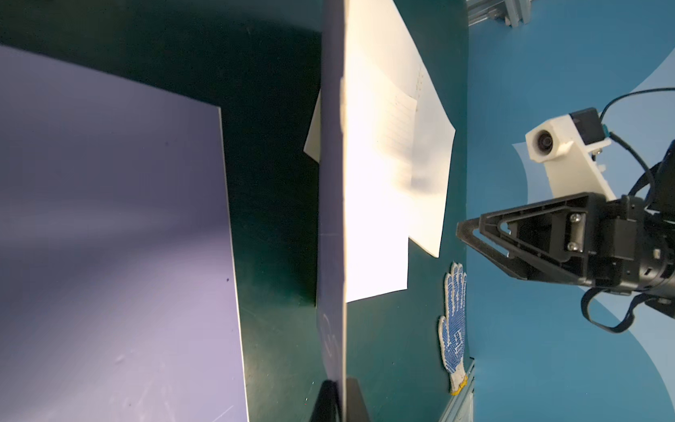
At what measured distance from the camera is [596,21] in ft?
1.544

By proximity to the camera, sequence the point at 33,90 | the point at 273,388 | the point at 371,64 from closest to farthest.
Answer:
the point at 33,90 → the point at 273,388 → the point at 371,64

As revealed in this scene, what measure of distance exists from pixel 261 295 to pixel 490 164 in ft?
1.857

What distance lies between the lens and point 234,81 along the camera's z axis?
16.0cm

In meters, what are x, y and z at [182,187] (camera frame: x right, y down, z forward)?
(-0.076, -0.010, 0.135)

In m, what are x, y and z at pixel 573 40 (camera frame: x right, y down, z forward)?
(0.420, -0.282, 0.489)

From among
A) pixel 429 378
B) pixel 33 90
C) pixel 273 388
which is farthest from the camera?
pixel 429 378

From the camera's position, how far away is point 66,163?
0.342 feet

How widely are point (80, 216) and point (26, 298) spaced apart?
0.100 feet

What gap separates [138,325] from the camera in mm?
120

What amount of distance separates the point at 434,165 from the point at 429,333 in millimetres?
233

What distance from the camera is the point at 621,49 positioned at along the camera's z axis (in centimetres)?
45.4

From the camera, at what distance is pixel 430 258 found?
39.6 centimetres

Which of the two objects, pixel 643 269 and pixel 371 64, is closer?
pixel 643 269

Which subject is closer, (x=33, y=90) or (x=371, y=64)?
(x=33, y=90)

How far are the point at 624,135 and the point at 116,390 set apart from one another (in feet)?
2.299

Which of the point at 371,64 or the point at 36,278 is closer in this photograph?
the point at 36,278

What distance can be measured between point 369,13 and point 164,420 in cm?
31.9

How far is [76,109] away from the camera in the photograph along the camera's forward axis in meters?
0.107

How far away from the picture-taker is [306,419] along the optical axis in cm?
20.4

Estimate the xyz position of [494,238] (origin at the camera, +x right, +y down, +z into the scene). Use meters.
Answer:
(0.124, 0.021, 0.211)

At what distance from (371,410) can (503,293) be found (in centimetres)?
44.5

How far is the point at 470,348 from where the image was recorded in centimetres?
62.2
